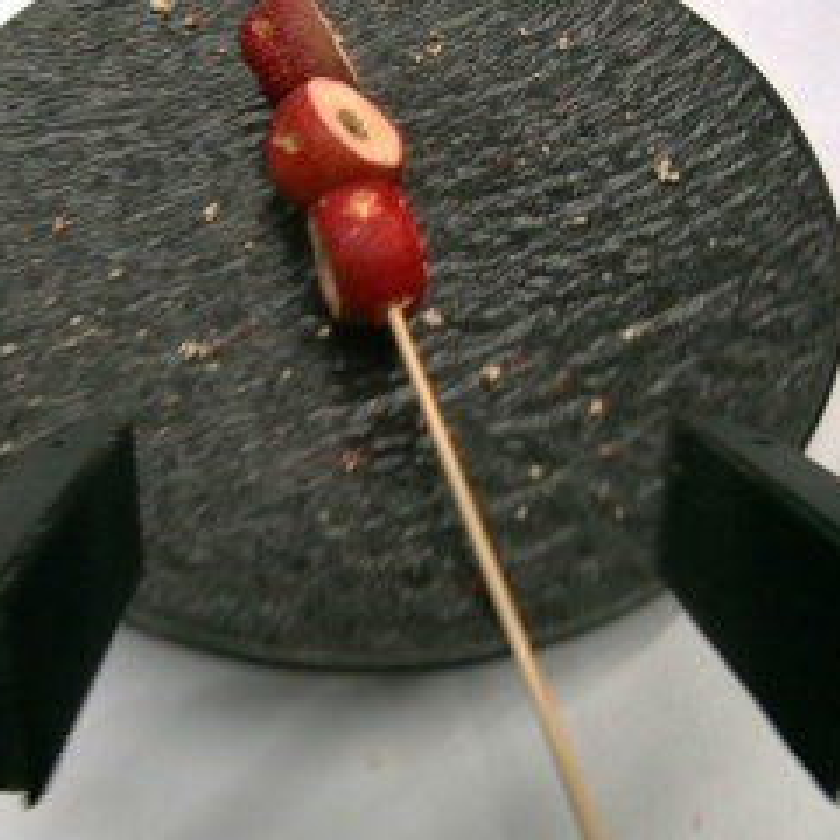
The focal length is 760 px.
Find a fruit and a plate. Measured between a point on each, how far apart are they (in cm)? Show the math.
Fruit: pixel (362, 225), depth ~ 15.3 cm
Plate: pixel (92, 264), depth ~ 17.0 cm
Gap in the image plane ~ 5.9 cm
Depth gap = 17.0 - 15.3 = 1.7 cm
Total distance = sqrt(gap in the image plane**2 + depth gap**2) = sqrt(5.9**2 + 1.7**2) = 6.1 cm
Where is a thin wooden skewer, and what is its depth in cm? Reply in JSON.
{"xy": [579, 796], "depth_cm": 13.3}
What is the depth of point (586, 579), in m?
0.131
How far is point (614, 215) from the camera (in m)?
0.178
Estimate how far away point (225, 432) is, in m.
0.153
